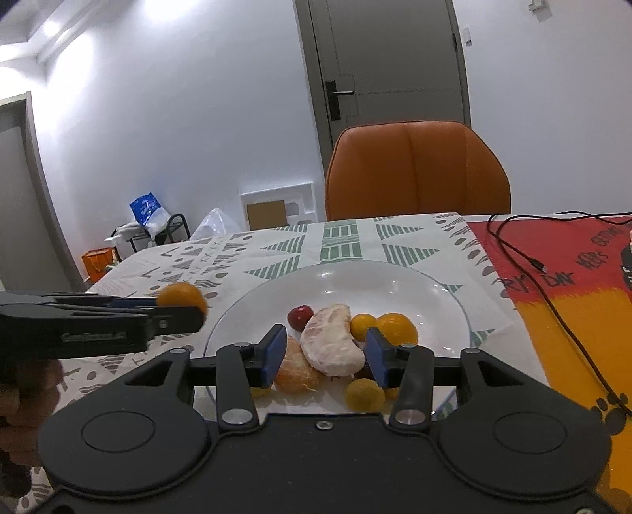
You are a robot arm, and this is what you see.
In the depth comparison of point x=254, y=77 and point x=206, y=399, the closer one is point x=206, y=399.
The depth at point x=125, y=83 is one thousand four hundred twenty millimetres.
The depth of point x=230, y=262 minus the depth of point x=121, y=341 comes out to three hundred twenty-three millimetres.
